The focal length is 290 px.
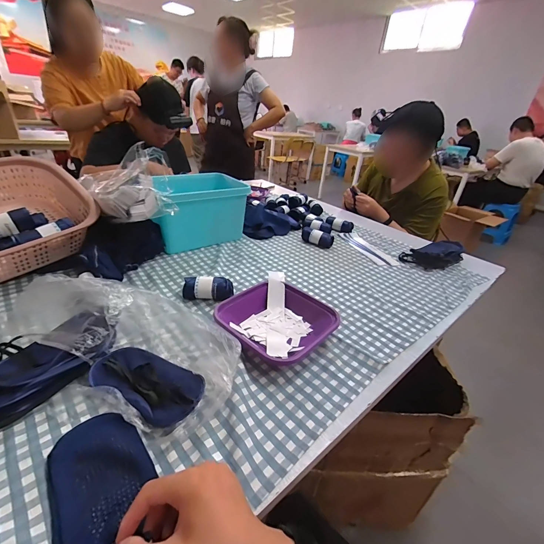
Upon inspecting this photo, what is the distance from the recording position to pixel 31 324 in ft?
1.579

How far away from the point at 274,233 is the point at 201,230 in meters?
0.240

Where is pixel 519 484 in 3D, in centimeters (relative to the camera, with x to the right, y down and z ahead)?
(122.5, 105.6, 141.6)

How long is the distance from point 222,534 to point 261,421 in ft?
0.483

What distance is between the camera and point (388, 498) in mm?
888

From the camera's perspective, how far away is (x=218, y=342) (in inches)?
16.27

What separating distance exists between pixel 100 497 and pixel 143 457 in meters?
0.046

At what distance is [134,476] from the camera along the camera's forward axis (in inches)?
11.77

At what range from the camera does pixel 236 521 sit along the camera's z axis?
239mm

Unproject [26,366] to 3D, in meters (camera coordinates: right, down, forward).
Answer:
(-0.334, 0.129, 0.388)

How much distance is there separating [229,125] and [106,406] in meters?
1.948

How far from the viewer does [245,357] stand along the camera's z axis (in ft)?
1.516

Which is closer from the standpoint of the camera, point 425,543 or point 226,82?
point 425,543

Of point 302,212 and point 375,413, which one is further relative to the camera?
point 302,212

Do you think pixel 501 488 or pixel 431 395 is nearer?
pixel 431 395

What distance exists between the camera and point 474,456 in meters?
1.500

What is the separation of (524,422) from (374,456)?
124.4 cm

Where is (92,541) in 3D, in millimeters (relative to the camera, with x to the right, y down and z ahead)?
(-159, 238, 252)

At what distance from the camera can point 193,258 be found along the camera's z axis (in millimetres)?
741

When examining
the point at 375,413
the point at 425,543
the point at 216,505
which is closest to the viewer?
the point at 216,505

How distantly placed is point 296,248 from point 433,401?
0.562 meters

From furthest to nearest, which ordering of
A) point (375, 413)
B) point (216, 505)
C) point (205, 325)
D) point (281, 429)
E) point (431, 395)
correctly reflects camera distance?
point (431, 395) > point (375, 413) > point (205, 325) > point (281, 429) > point (216, 505)

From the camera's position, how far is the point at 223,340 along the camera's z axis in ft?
1.368
